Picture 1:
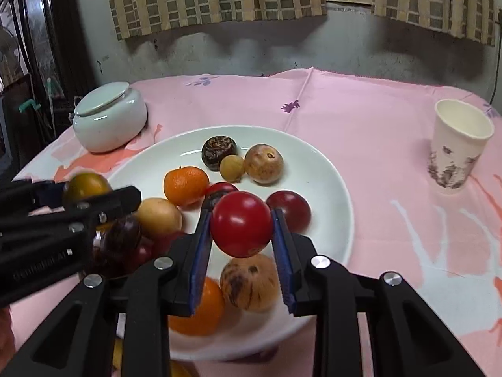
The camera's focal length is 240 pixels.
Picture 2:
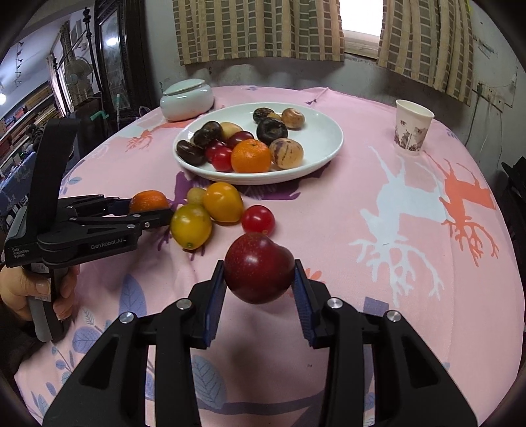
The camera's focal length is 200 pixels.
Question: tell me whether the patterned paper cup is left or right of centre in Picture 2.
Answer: right

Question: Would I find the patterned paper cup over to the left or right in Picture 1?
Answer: right

